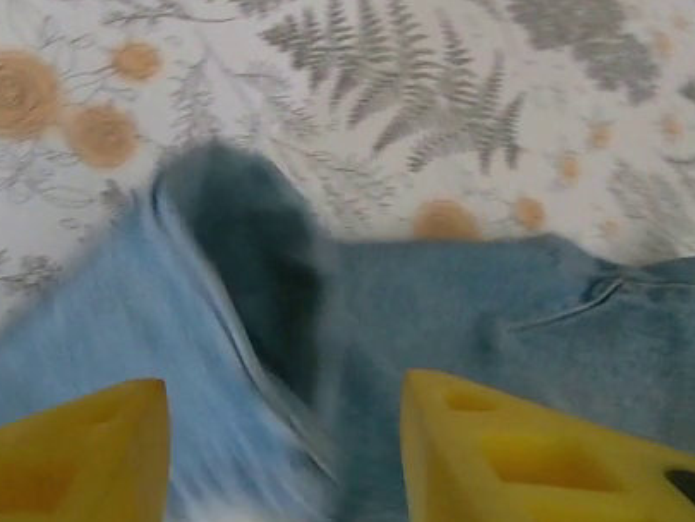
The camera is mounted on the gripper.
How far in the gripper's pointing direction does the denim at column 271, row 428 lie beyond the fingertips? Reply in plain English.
Projected onto the approach axis, the distance from the fingertips to the denim at column 271, row 428 comes to 8.0 cm.
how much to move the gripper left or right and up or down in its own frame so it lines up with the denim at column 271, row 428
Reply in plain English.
To line the gripper up with the denim at column 271, row 428 in its own frame, it should move 0.1 cm to the left and 9.2 cm down.
